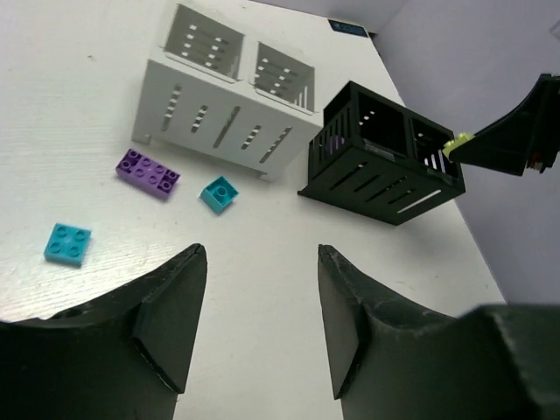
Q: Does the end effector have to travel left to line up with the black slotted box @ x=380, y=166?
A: no
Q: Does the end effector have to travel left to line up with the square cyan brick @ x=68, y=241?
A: yes
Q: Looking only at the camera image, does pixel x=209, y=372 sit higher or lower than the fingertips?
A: lower
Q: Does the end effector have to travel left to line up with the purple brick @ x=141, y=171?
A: yes
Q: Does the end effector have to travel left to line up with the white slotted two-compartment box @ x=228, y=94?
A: yes
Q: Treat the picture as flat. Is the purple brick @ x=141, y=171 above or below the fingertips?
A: above
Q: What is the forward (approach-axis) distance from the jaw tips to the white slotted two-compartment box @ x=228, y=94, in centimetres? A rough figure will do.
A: around 23cm
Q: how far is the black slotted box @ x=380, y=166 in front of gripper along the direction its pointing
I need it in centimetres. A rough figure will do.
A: around 23cm
